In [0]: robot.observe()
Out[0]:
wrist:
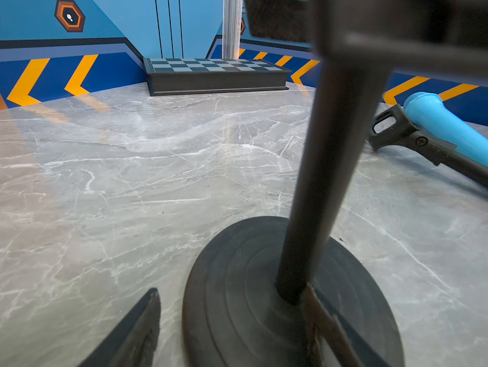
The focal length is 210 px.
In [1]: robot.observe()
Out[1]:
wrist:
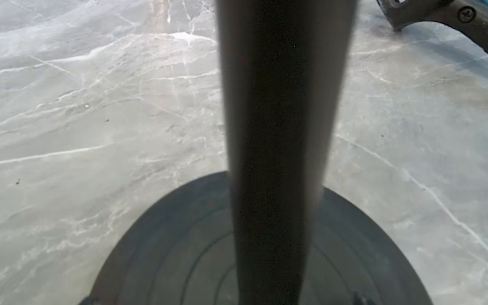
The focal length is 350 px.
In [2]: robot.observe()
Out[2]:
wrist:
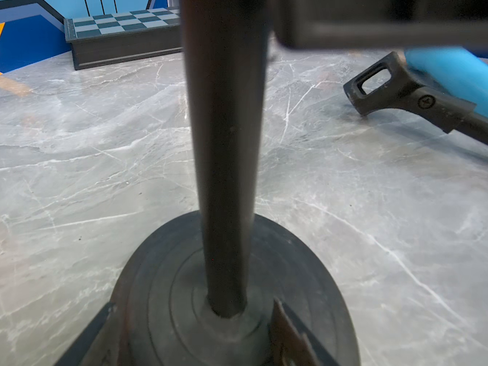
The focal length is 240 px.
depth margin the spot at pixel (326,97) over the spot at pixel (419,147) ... 61 millimetres
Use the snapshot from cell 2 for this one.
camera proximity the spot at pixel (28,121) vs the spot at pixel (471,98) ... the spot at pixel (28,121)
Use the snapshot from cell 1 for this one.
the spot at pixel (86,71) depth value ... 208 millimetres
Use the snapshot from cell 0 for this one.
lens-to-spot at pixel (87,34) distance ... 373 millimetres
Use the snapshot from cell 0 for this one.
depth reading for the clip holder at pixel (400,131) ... 260 millimetres
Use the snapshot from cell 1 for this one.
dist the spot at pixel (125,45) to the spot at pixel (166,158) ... 100 millimetres
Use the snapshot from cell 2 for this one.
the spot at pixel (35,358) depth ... 97 millimetres
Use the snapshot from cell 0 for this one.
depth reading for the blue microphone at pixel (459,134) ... 290 millimetres
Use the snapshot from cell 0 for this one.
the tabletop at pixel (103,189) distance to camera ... 184 millimetres
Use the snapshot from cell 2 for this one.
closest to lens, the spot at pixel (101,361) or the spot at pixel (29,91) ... the spot at pixel (101,361)
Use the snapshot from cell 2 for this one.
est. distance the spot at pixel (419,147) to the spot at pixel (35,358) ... 306 millimetres
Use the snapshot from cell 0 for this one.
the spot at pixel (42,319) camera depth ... 106 millimetres
